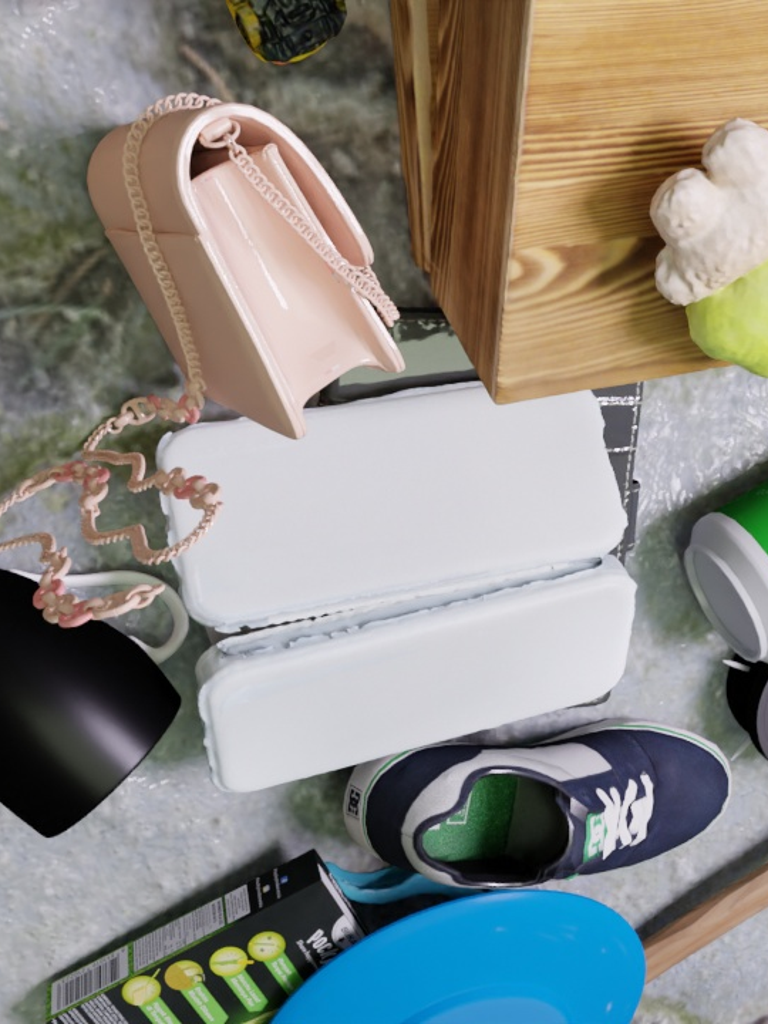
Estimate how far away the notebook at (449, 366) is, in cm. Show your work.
Edge pixels: (320, 391), (634, 548)
Actual size ≈ 17.4 cm
Size in the image = √((634 - 320)² + (548 - 391)²) = 351 px
Focal length ≈ 1310 px
Depth = focal length · actual size / size in the image = 1310 · 17.4 / 351 = 64.9 cm
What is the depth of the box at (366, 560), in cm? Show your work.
Edge pixels: (181, 594), (629, 521)
Actual size ≈ 20.5 cm
Size in the image = √((629 - 181)² + (594 - 521)²) = 454 px
Depth = focal length · actual size / size in the image = 1310 · 20.5 / 454 = 59.2 cm
